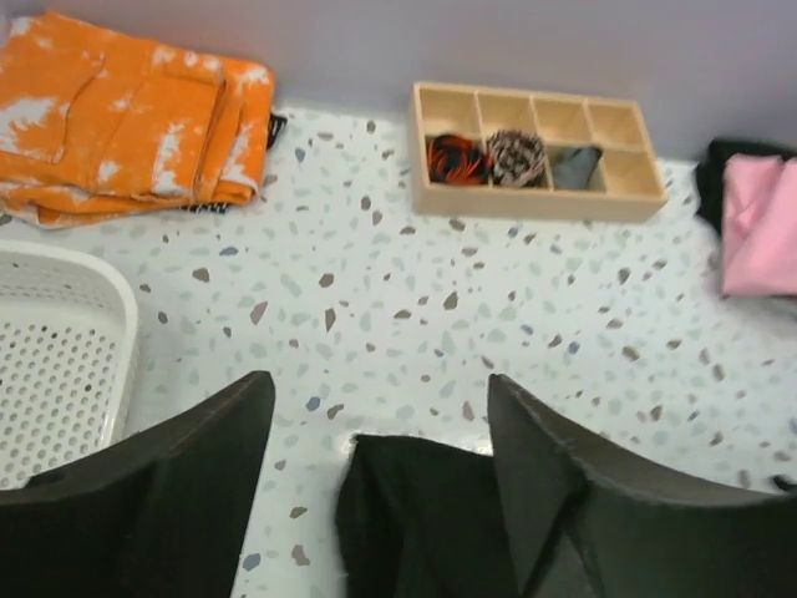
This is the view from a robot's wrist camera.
1. Toward the white perforated basket seen at (67, 305): must the black cloth seen at (419, 520) shift left or right in the frame?
Left.
2. Up or down in the image: which way must the white perforated basket seen at (67, 305) move to reach the black cloth seen at (419, 520)?
Down.
3. Assess: does a 2 inches forward motion of the gripper take the fingertips past the black cloth seen at (419, 520)? (yes/no)
No.
